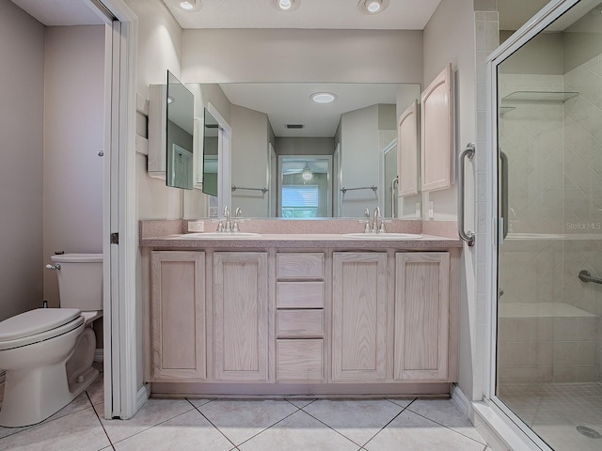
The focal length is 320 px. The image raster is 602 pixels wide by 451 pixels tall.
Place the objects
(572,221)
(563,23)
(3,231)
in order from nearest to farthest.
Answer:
(563,23)
(572,221)
(3,231)

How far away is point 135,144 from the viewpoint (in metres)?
1.66

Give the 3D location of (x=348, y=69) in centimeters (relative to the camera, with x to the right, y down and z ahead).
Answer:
(33, -110, 229)

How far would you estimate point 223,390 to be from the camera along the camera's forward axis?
183cm

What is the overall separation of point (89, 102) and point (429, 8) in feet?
7.69

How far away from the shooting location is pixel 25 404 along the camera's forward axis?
1567 millimetres

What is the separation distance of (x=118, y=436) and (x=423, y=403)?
153cm

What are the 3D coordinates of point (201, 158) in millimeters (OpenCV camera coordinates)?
(-717, -486, 2346)

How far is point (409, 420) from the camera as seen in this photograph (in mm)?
1623

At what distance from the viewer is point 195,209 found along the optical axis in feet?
7.63

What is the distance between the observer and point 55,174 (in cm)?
229

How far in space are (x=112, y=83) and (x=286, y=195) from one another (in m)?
1.21

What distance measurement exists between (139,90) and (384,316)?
1.77 m

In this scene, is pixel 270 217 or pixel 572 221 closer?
pixel 572 221

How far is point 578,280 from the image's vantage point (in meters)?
1.75

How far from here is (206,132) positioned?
7.75 ft

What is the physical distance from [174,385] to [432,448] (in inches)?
53.4

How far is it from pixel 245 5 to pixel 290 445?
2.43 metres

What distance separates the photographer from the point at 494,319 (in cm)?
159

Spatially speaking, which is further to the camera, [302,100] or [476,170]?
[302,100]

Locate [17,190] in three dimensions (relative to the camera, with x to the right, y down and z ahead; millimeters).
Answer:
(-1853, -230, 2121)

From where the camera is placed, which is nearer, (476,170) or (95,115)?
(476,170)

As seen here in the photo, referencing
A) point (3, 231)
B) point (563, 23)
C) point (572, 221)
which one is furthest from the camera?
point (3, 231)
